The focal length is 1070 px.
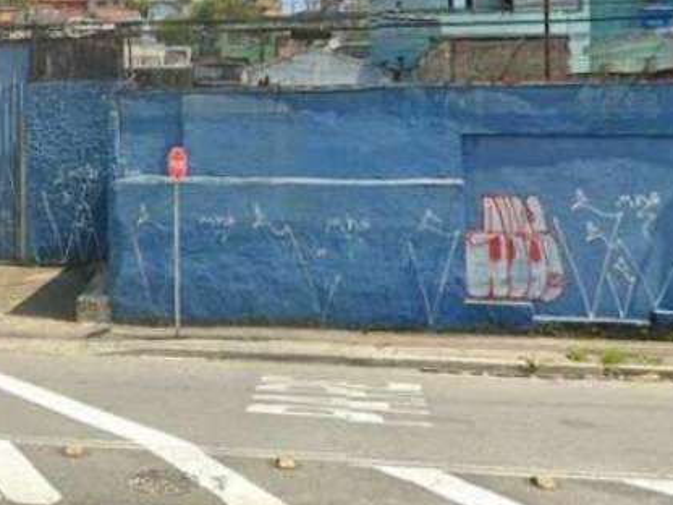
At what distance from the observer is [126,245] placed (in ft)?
52.0

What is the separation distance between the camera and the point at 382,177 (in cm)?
1547

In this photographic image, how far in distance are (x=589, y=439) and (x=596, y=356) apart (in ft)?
14.6

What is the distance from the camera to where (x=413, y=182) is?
1540cm

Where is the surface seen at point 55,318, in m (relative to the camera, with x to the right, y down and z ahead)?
(-4.23, 0.99, 16.07)

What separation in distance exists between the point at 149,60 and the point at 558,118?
2284 cm

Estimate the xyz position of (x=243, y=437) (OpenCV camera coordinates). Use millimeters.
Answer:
(-796, 1581, 9189)

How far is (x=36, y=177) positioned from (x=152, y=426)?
10883 mm

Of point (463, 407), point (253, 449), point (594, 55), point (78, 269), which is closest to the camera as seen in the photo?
point (253, 449)

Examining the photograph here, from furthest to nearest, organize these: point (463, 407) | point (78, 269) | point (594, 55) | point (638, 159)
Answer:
1. point (594, 55)
2. point (78, 269)
3. point (638, 159)
4. point (463, 407)

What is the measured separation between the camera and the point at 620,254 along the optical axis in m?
15.1

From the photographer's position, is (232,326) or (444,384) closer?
(444,384)

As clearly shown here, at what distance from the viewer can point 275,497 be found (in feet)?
24.5

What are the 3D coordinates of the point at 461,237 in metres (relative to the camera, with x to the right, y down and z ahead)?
(1.80, -0.22, 15.32)

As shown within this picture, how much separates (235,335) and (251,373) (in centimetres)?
225

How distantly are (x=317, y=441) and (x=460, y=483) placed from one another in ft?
5.29

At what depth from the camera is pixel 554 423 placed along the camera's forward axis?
33.5ft

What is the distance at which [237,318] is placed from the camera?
15.7 meters

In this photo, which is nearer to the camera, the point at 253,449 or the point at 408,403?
the point at 253,449

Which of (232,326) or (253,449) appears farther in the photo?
(232,326)

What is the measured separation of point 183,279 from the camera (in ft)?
51.8

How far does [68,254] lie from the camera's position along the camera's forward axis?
1921cm

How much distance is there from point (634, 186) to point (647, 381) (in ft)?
10.8
